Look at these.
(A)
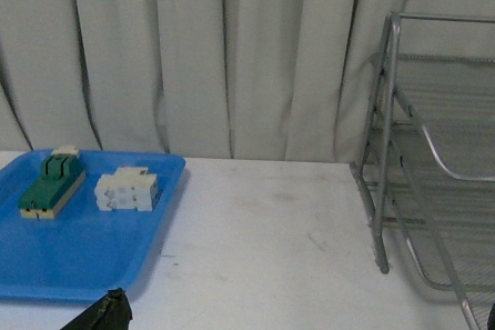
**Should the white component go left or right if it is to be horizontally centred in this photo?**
Right.

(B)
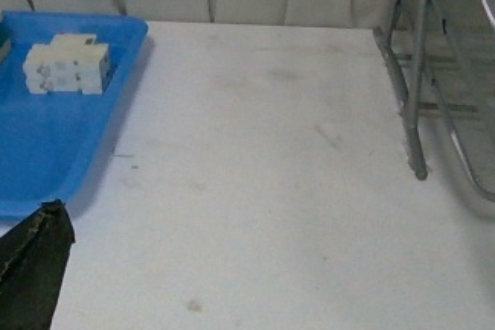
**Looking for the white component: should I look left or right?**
Left.

